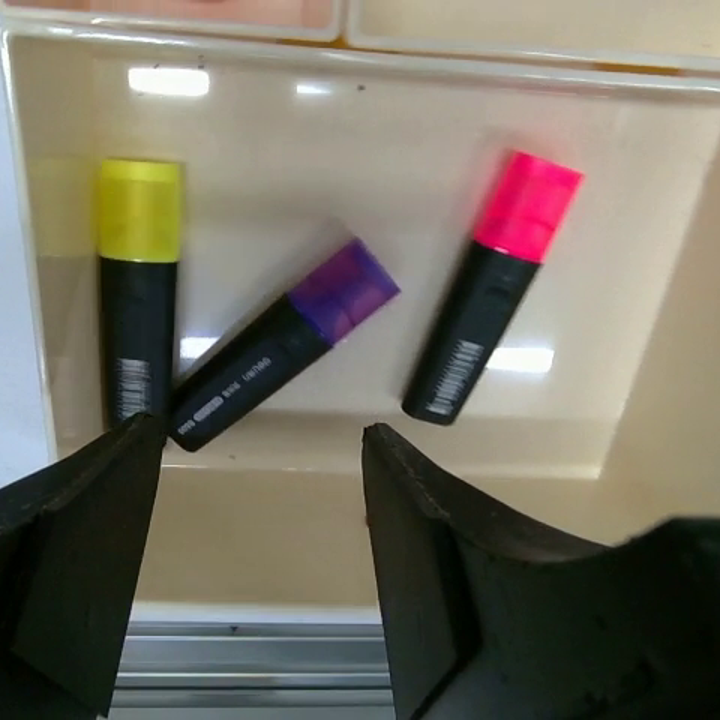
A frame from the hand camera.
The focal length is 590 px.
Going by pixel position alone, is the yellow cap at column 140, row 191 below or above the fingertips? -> Above.
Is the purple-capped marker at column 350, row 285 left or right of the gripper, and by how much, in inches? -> 1.2 in right.
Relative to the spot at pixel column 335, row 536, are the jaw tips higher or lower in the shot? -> Higher.
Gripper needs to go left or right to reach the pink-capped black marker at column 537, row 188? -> Right.
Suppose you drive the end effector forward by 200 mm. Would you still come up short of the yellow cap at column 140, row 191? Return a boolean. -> False
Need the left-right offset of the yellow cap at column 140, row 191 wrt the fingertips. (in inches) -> 1.6 in left.
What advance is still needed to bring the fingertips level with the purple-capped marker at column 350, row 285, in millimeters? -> About 71 mm.
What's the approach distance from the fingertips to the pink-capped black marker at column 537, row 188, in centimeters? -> About 8.8 cm.
